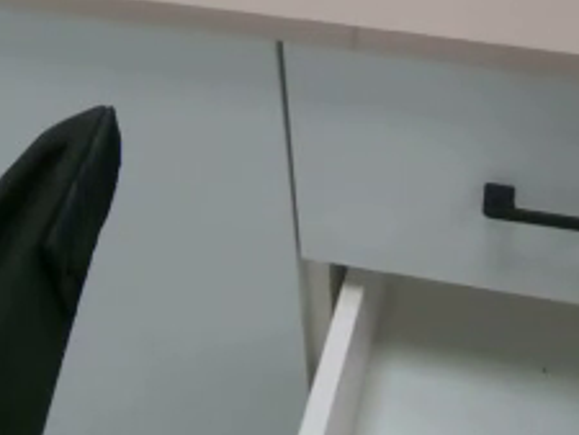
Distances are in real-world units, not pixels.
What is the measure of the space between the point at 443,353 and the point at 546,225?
0.288 metres

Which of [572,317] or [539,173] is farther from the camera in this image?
[572,317]

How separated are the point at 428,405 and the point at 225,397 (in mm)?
202

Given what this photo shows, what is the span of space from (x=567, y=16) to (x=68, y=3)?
294 mm

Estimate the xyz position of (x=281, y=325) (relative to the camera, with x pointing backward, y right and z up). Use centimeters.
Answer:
(-72.8, -0.4, -9.2)

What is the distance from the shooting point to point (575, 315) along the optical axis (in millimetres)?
803

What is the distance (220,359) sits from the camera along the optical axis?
0.791 meters

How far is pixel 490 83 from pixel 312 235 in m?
0.200

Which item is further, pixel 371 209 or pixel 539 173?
pixel 371 209

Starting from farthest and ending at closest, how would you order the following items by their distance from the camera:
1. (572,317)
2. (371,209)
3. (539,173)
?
(572,317)
(371,209)
(539,173)

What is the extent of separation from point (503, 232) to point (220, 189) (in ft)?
0.672

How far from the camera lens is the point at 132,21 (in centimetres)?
52.8

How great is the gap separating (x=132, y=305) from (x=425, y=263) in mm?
278

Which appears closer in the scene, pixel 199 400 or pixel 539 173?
pixel 539 173

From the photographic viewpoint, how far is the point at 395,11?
18.93 inches

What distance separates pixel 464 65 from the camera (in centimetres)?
46.8

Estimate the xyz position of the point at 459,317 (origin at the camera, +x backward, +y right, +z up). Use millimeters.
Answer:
(-812, 165, -98)

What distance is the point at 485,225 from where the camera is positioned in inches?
22.84

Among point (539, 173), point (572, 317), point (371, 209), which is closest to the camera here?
point (539, 173)

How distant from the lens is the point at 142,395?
0.879 metres

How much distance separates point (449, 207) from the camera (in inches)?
22.70

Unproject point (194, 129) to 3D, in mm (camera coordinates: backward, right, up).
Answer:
(-585, -63, 59)

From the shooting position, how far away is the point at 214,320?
74.7cm
